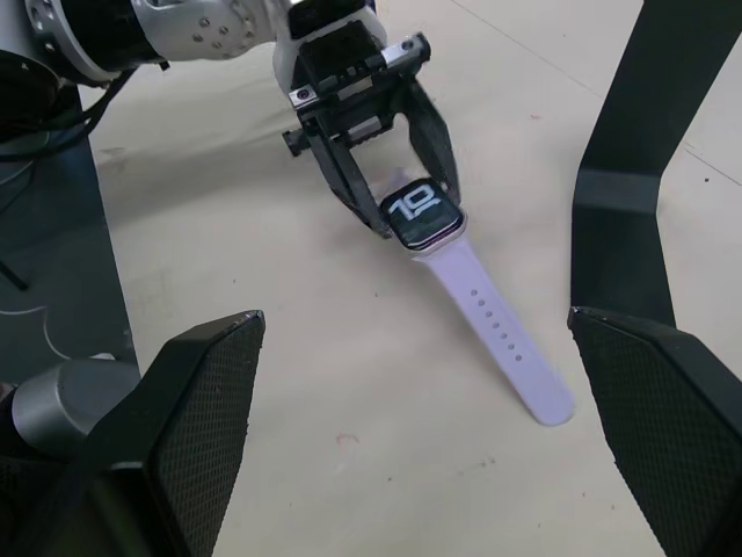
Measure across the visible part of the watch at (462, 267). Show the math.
Real size ~ 13.8 cm
Opposite edges: (401, 188), (572, 410)
Size in the image = sqrt((572 - 401)**2 + (410 - 188)**2) = 280 px
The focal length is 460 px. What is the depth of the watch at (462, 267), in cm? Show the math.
Distance = focal length * real size / size in the image = 460 * 13.8 / 280 = 22.7 cm
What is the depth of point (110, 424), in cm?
6.0
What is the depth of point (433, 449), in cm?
21.5
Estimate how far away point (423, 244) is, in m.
0.212
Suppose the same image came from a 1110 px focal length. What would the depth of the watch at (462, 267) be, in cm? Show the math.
Distance = focal length * real size / size in the image = 1110 * 13.8 / 280 = 54.7 cm
